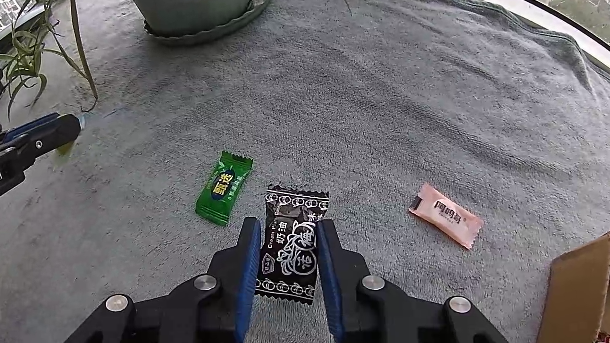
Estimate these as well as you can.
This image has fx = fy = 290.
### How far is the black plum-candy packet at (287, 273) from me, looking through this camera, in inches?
~4.5 in

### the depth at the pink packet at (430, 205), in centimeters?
~16.4 cm

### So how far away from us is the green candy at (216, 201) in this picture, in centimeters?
~18.2 cm

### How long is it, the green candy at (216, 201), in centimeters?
~4.8 cm

